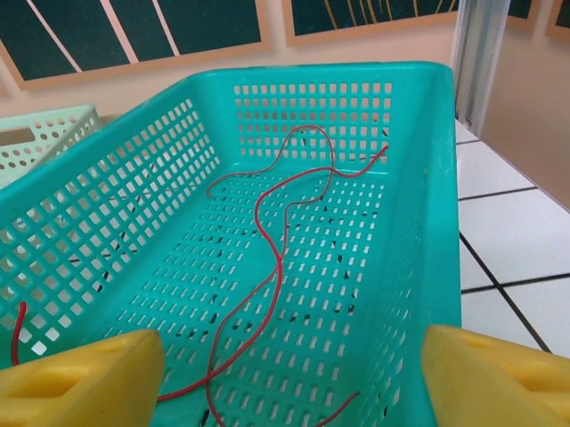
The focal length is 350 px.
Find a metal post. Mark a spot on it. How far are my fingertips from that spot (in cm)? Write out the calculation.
Where the fingertips would meet: at (292, 346), depth: about 9.3 cm
Metal post: at (476, 53), depth: about 44.8 cm
Forward = object depth - fingertip depth = 44.8 - 9.3 = 35.5 cm
Right of the fingertips: about 24.5 cm
Down from the fingertips: about -24.5 cm
Straight-line distance = sqrt(forward^2 + right^2 + down^2) = sqrt(35.5^2 + 24.5^2 + (-24.5)^2) = 49.6 cm
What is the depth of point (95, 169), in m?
0.257
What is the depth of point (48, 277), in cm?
22.6
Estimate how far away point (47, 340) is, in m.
0.221
